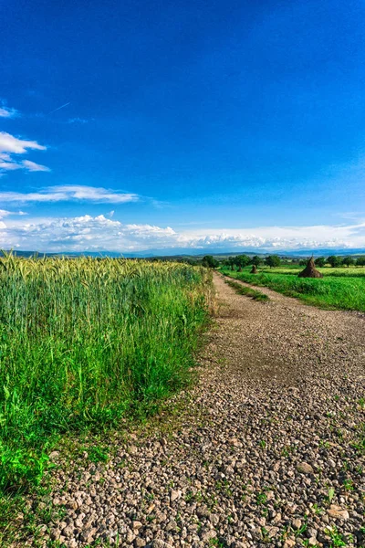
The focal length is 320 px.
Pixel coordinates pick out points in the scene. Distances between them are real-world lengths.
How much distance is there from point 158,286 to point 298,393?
6811 millimetres

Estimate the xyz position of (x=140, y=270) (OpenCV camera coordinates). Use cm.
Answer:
(-138, -10, 1051)

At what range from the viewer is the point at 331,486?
351 cm

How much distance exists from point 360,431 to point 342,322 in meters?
9.55

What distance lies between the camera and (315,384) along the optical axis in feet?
21.2

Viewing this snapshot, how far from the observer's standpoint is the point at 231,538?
281 centimetres

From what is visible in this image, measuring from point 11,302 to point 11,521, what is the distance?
4.40 meters

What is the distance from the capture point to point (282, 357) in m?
8.39

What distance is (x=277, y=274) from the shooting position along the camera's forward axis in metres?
52.5

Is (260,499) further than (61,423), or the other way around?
(61,423)

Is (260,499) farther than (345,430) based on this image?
No

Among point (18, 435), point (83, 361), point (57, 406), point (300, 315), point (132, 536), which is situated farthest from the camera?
point (300, 315)

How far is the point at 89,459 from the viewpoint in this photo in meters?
3.82

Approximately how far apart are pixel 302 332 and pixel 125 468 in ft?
29.1

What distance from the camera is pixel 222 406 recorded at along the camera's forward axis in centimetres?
538

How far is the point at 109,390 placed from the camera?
5.25 metres

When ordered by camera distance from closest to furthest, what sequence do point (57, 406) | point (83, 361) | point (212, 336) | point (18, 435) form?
1. point (18, 435)
2. point (57, 406)
3. point (83, 361)
4. point (212, 336)

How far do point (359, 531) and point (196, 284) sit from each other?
15463 mm

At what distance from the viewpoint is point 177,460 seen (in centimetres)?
393

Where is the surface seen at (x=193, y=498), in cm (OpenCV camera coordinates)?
(12, 230, 332)

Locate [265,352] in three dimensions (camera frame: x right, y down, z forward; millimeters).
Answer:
(2284, 2134, 8852)

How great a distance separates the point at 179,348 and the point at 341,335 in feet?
20.8

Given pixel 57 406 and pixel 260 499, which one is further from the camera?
pixel 57 406
